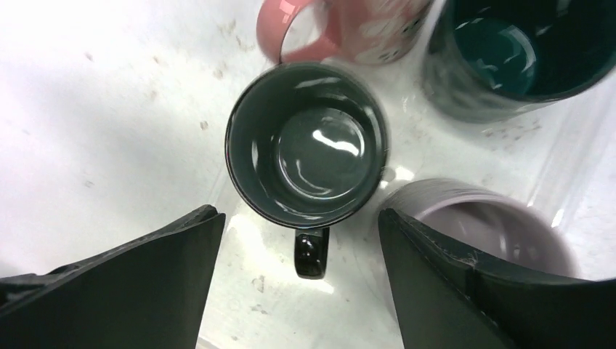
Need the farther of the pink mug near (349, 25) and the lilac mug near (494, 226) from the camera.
The lilac mug
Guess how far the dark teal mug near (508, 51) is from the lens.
226 millimetres
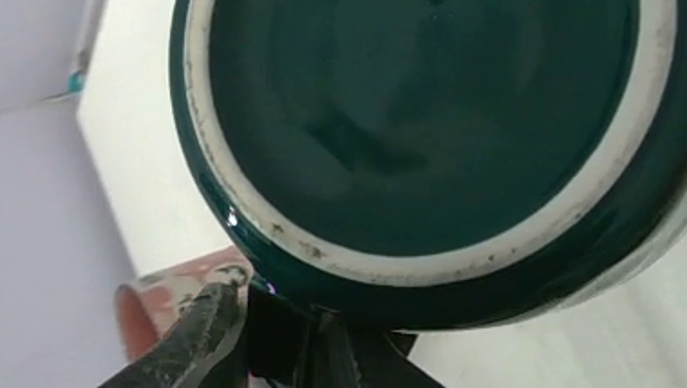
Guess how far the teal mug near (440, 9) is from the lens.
115 millimetres
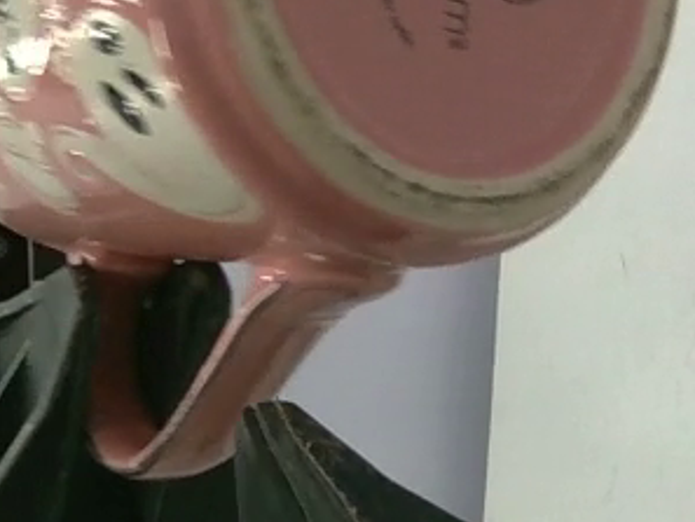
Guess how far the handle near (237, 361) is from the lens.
159 millimetres
